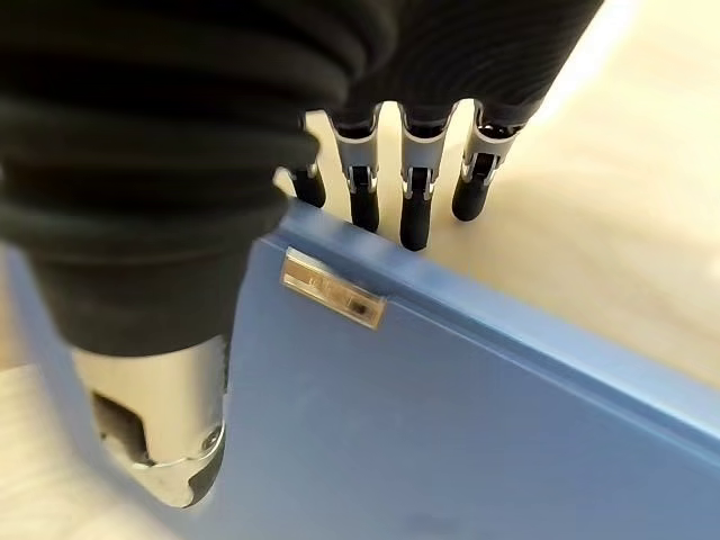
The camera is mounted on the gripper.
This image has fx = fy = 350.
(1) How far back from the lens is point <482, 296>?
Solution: 13.2 cm
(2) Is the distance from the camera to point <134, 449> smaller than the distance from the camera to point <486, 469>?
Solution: yep
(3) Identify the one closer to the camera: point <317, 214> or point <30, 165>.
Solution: point <30, 165>
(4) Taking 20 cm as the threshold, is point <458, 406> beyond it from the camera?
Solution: nope
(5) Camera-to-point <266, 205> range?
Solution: 6.2 cm
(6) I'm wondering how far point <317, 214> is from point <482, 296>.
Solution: 7.1 cm
